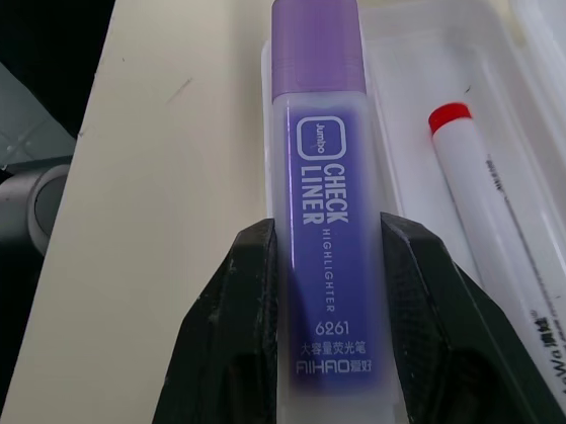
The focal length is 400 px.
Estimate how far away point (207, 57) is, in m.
0.18
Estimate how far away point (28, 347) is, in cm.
12.8
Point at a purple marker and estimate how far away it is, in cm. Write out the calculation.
Location: (328, 229)
Edge pixels: (274, 194), (377, 190)
Span in pixels = √((377 − 274)² + (194 − 190)²) = 103 px
Real span ≈ 2.4 cm
Distance = focal length × real span ÷ span in pixels = 400 × 2.4 ÷ 103 = 9.3 cm
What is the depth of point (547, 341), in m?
0.11
